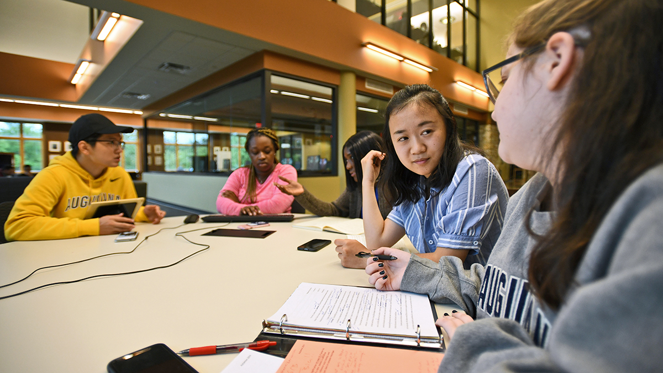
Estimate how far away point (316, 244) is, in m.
1.341
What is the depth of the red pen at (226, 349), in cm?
57.9
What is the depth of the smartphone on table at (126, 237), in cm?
153.0
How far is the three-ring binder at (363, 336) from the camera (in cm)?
61.2
